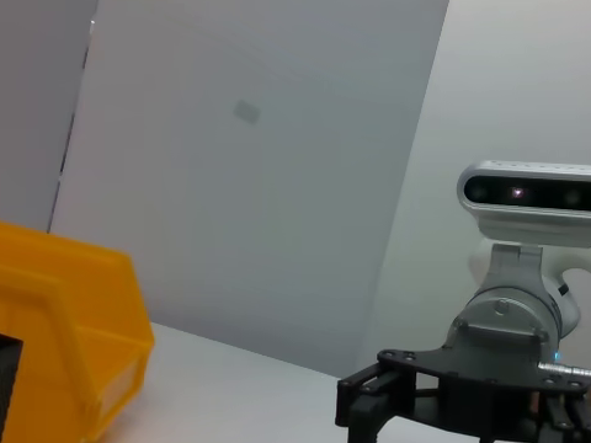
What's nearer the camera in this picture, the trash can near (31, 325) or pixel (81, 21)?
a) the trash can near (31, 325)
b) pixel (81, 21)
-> a
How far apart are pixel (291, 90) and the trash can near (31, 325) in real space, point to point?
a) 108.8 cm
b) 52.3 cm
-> b
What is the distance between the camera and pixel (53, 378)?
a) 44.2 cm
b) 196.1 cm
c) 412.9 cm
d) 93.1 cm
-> a
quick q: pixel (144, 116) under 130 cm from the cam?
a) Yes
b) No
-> a
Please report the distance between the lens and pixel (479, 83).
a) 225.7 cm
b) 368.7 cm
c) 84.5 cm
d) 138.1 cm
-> a
